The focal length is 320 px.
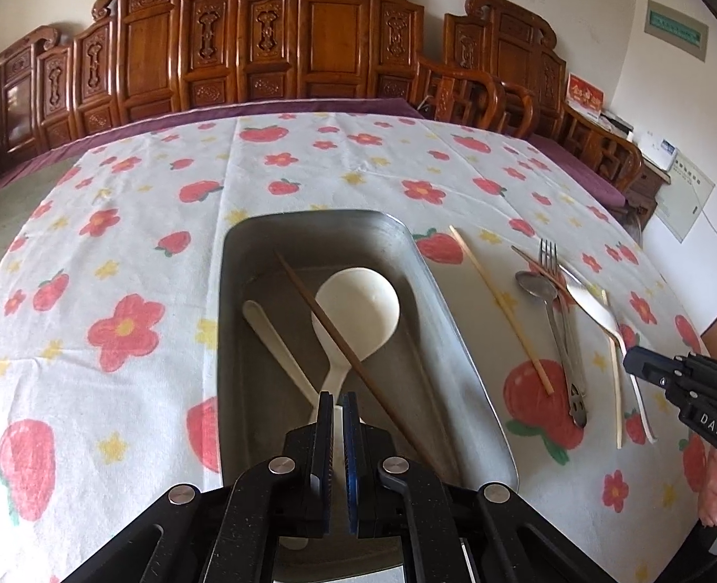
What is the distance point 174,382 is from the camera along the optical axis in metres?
0.173

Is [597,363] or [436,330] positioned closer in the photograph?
[436,330]

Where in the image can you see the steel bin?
(465, 343)

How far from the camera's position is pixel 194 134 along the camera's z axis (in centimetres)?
45.5

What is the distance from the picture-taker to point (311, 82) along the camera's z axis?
101.7 centimetres

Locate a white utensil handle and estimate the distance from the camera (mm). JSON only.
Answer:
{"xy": [276, 343], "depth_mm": 201}

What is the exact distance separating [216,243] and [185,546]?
259mm

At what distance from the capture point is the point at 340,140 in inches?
18.02

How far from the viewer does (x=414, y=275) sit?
0.680ft

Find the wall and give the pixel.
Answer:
(681, 290)

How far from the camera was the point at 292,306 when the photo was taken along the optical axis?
22.6 centimetres

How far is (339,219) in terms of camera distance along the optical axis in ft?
0.736

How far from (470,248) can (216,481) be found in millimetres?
290

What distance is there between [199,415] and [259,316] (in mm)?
77

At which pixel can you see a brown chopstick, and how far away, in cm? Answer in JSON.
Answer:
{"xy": [339, 343], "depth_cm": 18.9}

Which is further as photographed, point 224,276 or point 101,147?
point 101,147

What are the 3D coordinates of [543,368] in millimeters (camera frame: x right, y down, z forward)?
(143, 55, 214)

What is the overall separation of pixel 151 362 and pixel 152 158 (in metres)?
0.373

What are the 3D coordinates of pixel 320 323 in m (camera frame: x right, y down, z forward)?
(-0.024, 0.019, 0.198)

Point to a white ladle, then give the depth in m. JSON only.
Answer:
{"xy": [360, 306], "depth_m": 0.206}

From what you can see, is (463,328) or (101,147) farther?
(101,147)

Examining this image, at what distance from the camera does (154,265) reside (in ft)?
0.787
